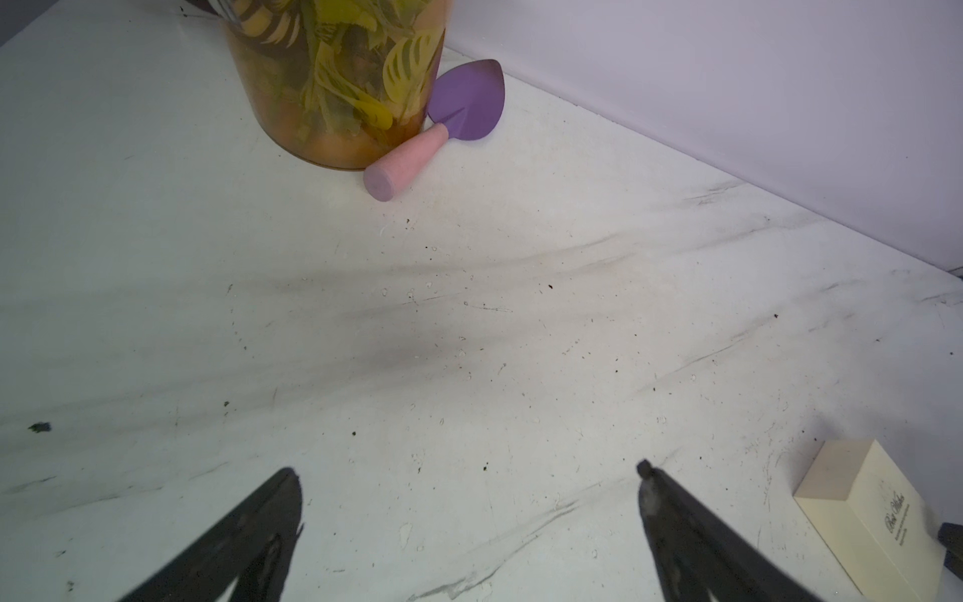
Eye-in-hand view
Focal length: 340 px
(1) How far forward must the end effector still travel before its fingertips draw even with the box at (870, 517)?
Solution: 3.7 in
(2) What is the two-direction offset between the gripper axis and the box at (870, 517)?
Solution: 11.8 in right, 6.6 in down
